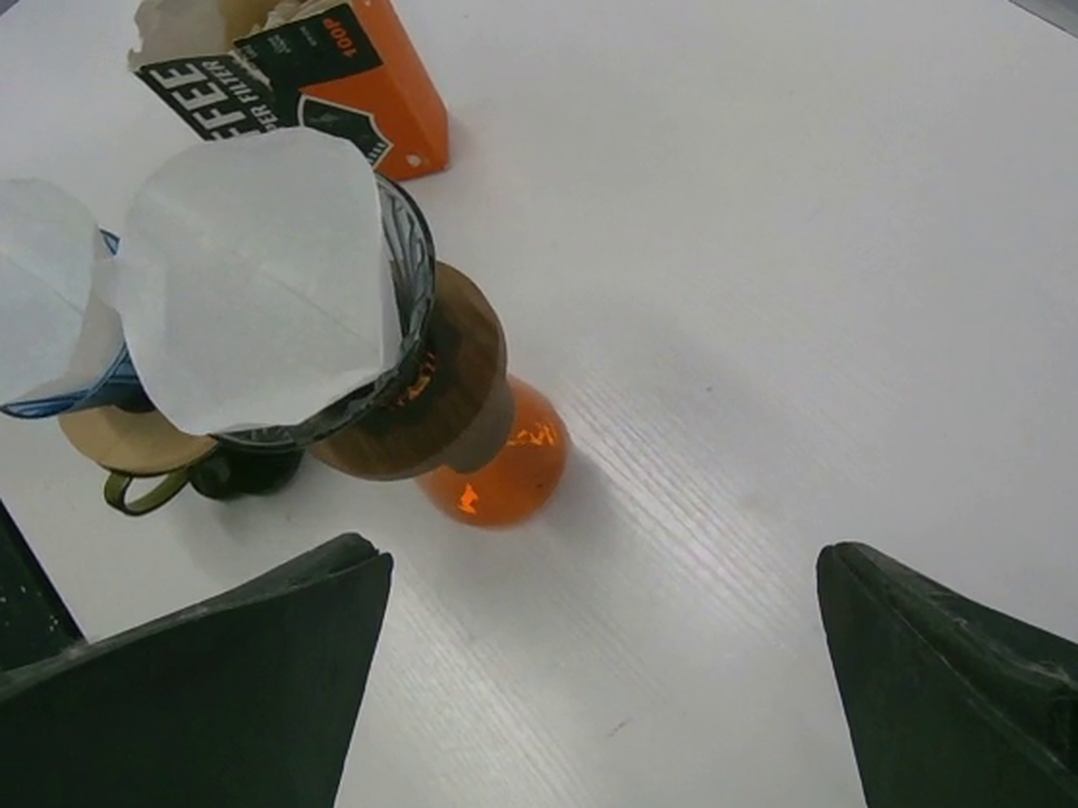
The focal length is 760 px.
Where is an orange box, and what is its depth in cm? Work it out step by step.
Pixel: (238, 66)
Opposite edges: (153, 89), (435, 89)
Apparent size = 435 - 153 = 282 px
True size ≈ 16.5 cm
Depth = focal length × true size / apparent size = 760 × 16.5 / 282 = 44.5 cm
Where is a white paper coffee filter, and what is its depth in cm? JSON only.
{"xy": [252, 288], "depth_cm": 23.7}
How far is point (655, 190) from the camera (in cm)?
48.6
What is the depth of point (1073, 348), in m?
0.409
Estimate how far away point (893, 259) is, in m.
0.442
